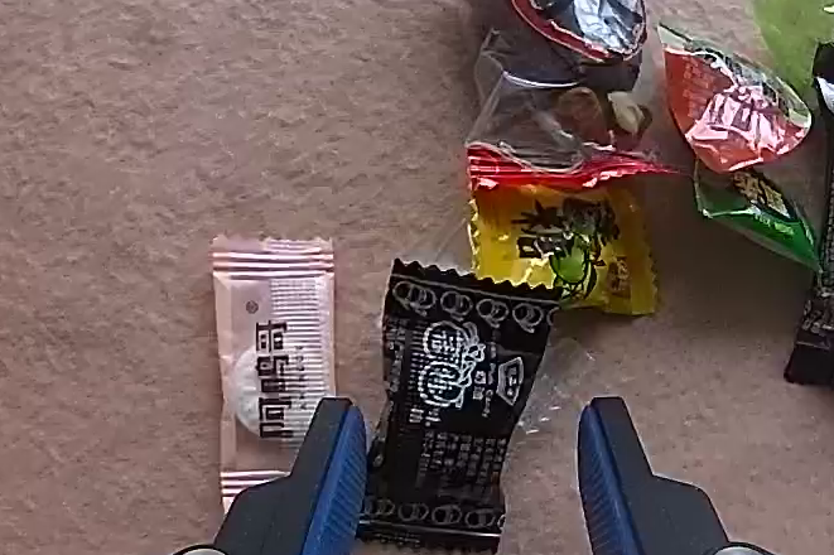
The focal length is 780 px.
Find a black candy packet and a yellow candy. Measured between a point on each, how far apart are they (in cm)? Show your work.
Black candy packet: at (466, 341), depth: about 12.6 cm
Yellow candy: at (578, 244), depth: about 14.3 cm
Difference across the image: about 2.6 cm
Depth difference = 14.3 - 12.6 = 1.7 cm
Distance = sqrt(difference across the image^2 + depth difference^2) = sqrt(2.6^2 + 1.7^2) = 3.1 cm
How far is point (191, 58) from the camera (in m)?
0.146
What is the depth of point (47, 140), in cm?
13.2
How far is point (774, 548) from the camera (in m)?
0.146
